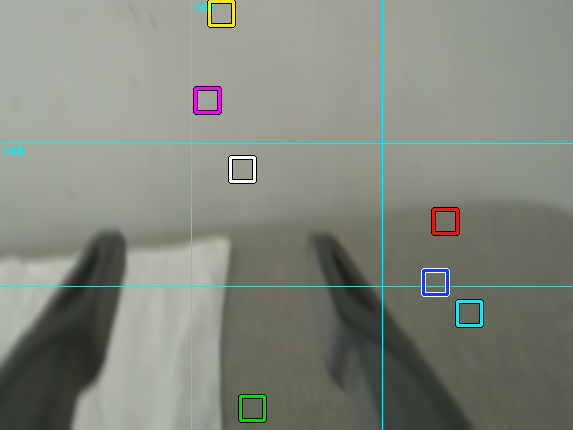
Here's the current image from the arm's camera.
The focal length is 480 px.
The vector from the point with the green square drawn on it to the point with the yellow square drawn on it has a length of 370mm.
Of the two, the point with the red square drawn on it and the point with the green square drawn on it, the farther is the point with the red square drawn on it.
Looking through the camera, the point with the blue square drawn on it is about 399mm away.
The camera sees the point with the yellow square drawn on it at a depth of 472mm.
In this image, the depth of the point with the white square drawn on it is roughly 579mm.
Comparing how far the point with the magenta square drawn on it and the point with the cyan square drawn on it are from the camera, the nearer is the point with the cyan square drawn on it.
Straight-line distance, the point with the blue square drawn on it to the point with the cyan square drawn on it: 38mm.
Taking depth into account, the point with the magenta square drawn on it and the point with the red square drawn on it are 277mm apart.
